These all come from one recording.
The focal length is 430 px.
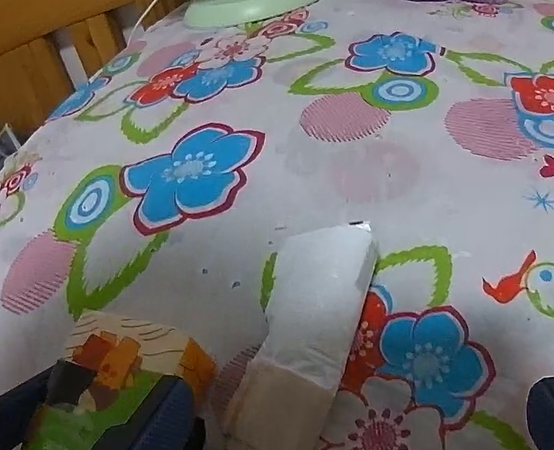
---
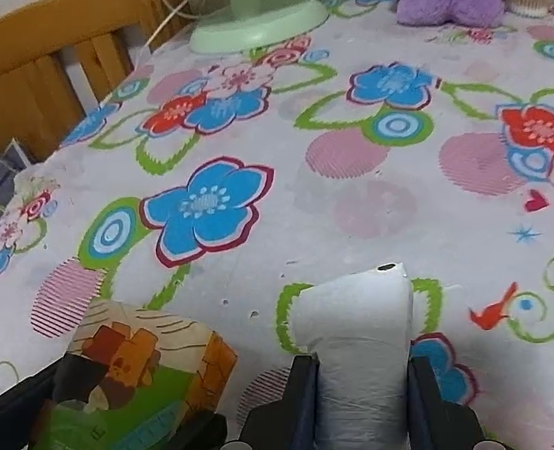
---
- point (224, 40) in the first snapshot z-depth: 39.3 centimeters
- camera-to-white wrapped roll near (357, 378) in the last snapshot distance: 10.6 centimeters
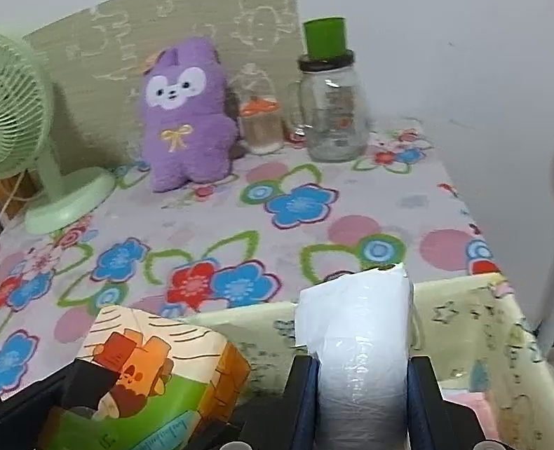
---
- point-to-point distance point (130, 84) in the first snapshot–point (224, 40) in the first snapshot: 9.9 centimeters
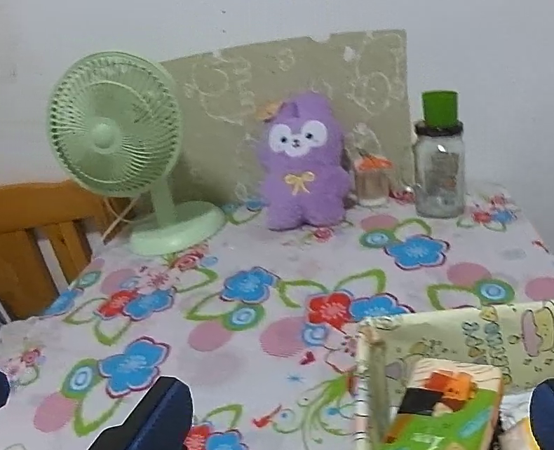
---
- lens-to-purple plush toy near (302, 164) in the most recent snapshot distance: 64.1 centimeters
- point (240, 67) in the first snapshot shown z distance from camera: 33.4 centimeters
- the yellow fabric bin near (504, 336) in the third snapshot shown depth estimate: 18.6 centimeters
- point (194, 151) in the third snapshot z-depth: 57.0 centimeters
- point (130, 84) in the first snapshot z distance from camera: 37.0 centimeters
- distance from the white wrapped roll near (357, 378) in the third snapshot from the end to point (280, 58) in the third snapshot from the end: 36.8 centimeters
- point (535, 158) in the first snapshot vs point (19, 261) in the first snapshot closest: point (535, 158) in the first snapshot
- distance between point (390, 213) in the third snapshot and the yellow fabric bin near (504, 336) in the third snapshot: 26.5 centimeters
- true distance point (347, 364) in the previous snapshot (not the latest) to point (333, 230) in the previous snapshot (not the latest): 33.0 centimeters
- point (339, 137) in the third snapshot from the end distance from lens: 28.4 centimeters
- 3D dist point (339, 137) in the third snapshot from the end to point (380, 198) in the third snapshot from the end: 6.8 centimeters
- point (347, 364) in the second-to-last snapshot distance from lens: 10.9 centimeters
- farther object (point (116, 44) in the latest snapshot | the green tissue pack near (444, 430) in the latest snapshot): point (116, 44) in the latest snapshot
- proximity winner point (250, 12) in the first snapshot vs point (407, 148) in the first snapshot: point (407, 148) in the first snapshot
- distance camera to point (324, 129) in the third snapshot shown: 53.9 centimeters
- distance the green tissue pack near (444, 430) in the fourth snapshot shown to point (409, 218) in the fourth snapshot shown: 46.5 centimeters
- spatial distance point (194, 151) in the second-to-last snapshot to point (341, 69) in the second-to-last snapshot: 21.7 centimeters
